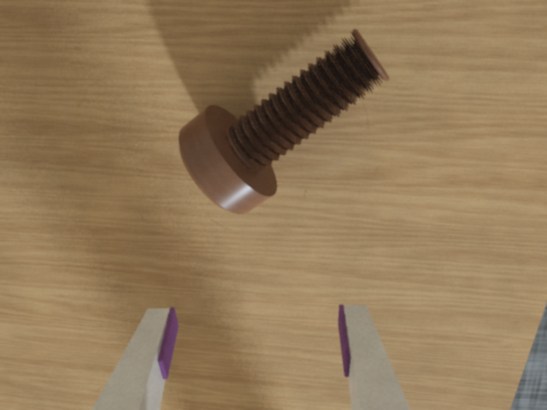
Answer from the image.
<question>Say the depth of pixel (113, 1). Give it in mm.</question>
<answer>approximately 166 millimetres</answer>
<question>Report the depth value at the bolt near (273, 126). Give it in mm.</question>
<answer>approximately 153 millimetres</answer>
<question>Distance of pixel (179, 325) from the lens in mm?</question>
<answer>approximately 230 millimetres</answer>
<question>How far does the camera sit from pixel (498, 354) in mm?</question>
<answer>approximately 218 millimetres</answer>
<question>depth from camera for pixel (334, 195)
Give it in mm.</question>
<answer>approximately 191 millimetres</answer>
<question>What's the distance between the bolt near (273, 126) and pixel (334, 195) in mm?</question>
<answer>approximately 49 millimetres</answer>
